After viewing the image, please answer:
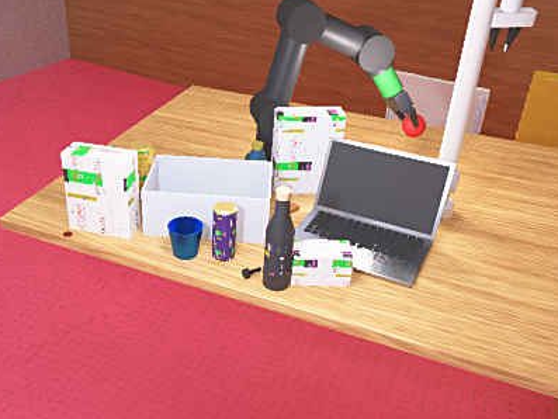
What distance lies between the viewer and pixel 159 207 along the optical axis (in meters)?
1.483

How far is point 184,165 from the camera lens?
1644mm

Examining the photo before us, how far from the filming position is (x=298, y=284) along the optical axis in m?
1.396

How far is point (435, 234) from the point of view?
5.162 ft

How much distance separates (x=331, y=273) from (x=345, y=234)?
0.205 meters

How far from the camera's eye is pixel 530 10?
187.8cm

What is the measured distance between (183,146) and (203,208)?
53.2 cm

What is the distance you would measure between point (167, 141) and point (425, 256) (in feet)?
2.933

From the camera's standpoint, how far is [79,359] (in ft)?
7.944

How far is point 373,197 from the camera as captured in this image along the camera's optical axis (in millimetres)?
1616

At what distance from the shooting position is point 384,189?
1605 mm

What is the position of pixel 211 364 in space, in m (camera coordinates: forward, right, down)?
(2.466, -0.265, 0.608)

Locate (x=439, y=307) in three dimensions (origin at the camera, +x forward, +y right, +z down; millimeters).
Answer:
(1373, 327, 204)

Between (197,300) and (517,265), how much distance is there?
1.580m
